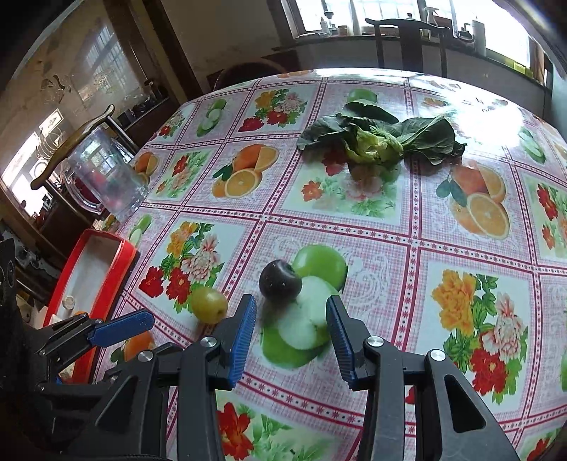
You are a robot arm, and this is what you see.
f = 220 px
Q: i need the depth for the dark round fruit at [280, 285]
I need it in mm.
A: 127 millimeters from the camera.
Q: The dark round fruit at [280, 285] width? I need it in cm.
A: 2.6 centimeters wide.
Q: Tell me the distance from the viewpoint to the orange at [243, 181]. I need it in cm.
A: 22.7 centimeters, roughly.
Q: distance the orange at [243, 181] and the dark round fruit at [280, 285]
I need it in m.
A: ~0.143 meters
